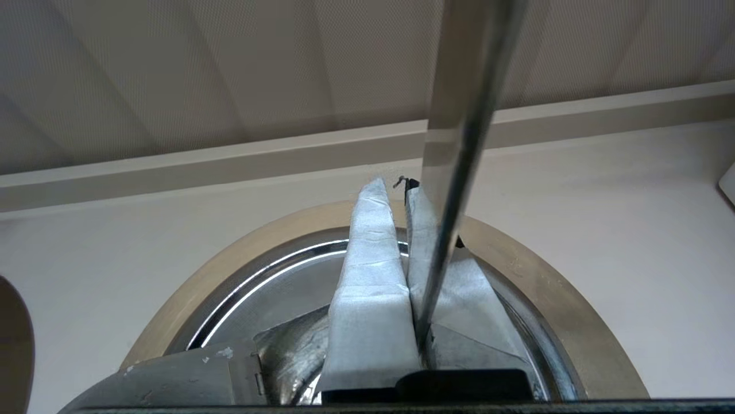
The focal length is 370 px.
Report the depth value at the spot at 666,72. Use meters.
0.294 m.
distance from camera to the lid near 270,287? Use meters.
0.240 m.
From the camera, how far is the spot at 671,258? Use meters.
0.242 m.
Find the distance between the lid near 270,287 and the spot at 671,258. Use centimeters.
26.4 cm.
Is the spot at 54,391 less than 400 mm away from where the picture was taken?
Yes.
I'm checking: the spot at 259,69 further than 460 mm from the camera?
No.
